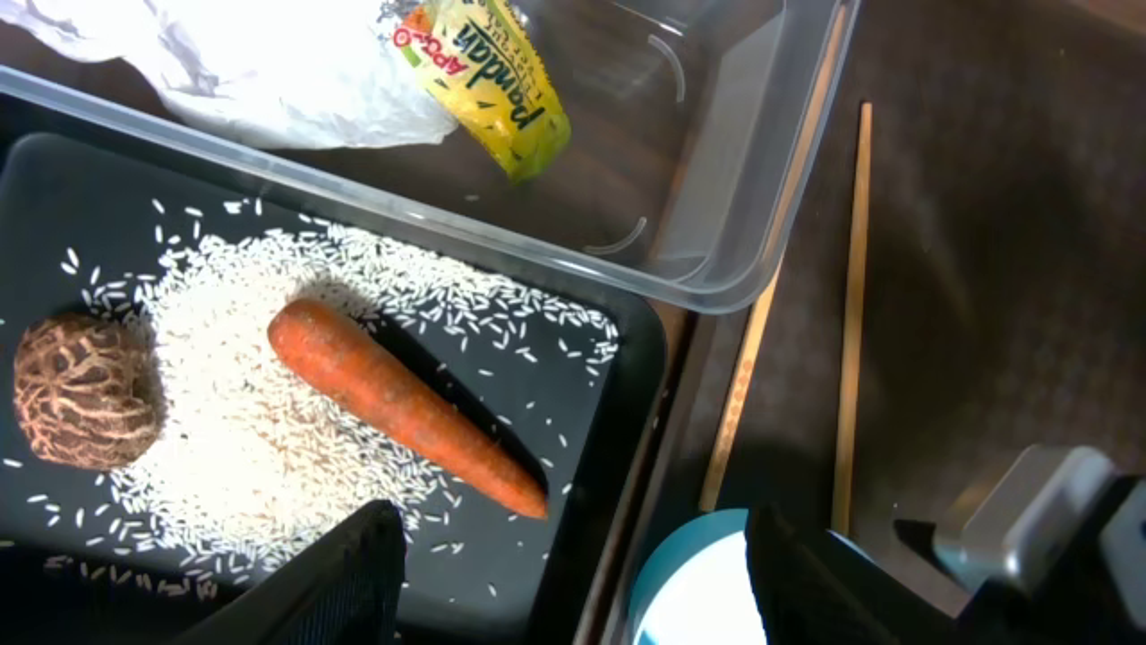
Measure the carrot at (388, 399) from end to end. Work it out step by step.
Physical size ~ 12.8 cm
Opposite edges: (281, 312), (531, 516)
Size in pixels = sqrt((531 - 281)**2 + (516 - 312)**2) = 323 px
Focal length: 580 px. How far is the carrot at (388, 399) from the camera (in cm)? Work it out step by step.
Distance = focal length * physical size / size in pixels = 580 * 12.8 / 323 = 23.0 cm
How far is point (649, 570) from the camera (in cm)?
25.2
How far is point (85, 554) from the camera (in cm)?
23.1
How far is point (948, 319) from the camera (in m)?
0.289
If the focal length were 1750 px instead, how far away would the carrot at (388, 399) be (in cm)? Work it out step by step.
Distance = focal length * physical size / size in pixels = 1750 * 12.8 / 323 = 69.3 cm
